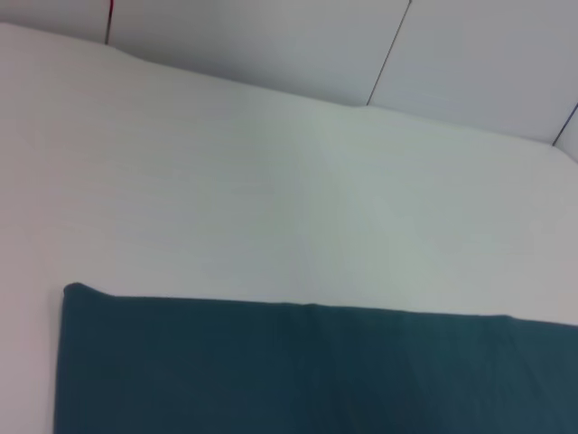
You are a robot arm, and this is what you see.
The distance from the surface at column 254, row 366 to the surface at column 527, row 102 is 72 centimeters.
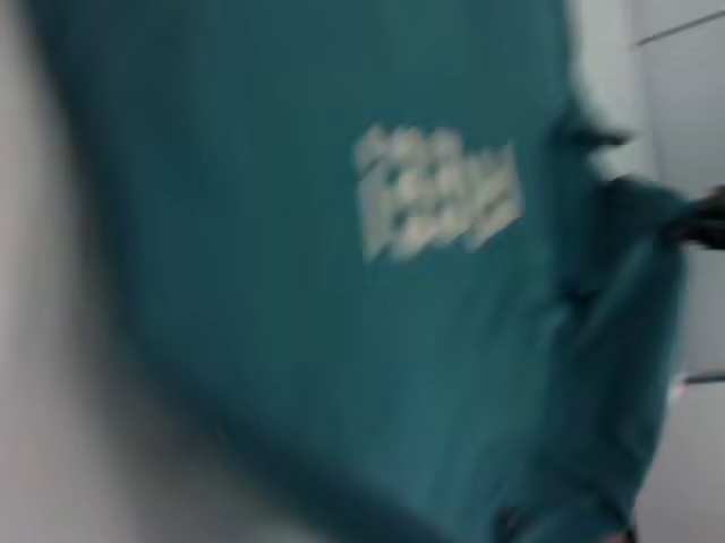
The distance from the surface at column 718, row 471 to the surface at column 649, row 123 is 43 centimeters.
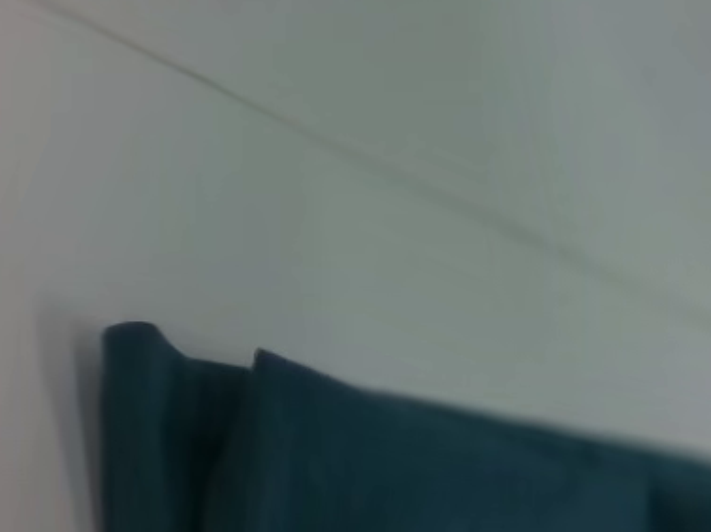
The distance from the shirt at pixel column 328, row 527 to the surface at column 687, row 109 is 47 centimeters.
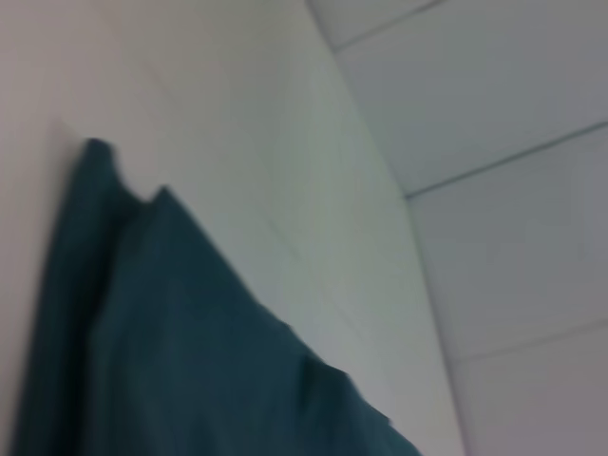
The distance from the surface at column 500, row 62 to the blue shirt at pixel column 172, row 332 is 88 centimeters.
